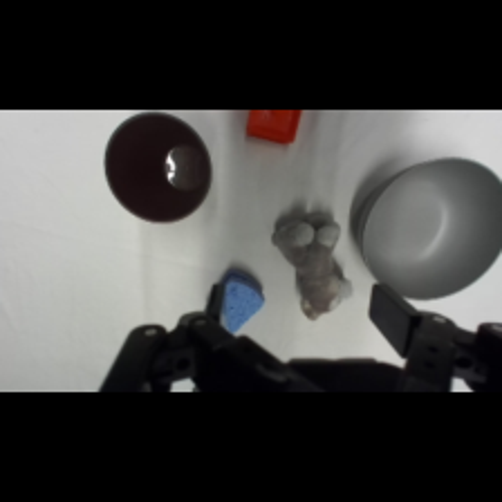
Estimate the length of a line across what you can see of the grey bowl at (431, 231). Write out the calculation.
Real size ≈ 17.5 cm
Edges: (429, 162), (429, 299)
Apparent size = 299 - 162 = 137 px
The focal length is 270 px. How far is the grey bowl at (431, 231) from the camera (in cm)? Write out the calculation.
Distance = focal length * real size / apparent size = 270 * 17.5 / 137 = 34.5 cm
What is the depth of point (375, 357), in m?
0.446
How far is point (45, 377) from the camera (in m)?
0.449
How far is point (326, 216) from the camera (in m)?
0.374
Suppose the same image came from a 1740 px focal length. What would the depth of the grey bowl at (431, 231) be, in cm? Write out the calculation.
Distance = focal length * real size / apparent size = 1740 * 17.5 / 137 = 222.3 cm
